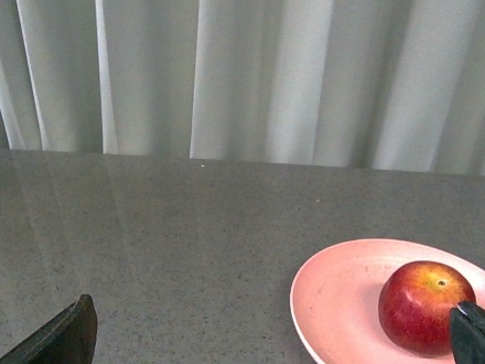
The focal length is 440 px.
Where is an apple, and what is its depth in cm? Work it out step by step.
Position in the image: (422, 306)
Endpoints: (402, 346), (444, 265)
Size in the image = sqrt((444 - 402)^2 + (346 - 265)^2) = 91 px
Real size ≈ 7.9 cm
Distance = focal length * real size / size in the image = 440 * 7.9 / 91 = 38.2 cm
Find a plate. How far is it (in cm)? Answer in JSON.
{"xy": [340, 316], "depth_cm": 42.5}
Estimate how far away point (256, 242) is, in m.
0.54
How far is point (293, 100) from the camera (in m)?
0.67
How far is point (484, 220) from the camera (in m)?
0.59
